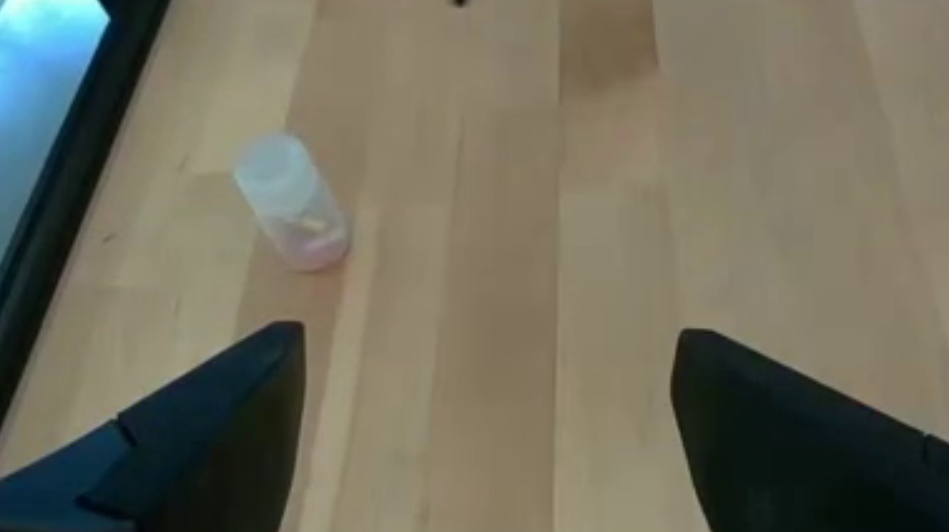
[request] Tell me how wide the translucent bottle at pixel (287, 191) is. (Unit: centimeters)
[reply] 3.1
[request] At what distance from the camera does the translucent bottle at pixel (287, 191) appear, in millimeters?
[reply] 329
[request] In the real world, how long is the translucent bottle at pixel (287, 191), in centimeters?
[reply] 6.6
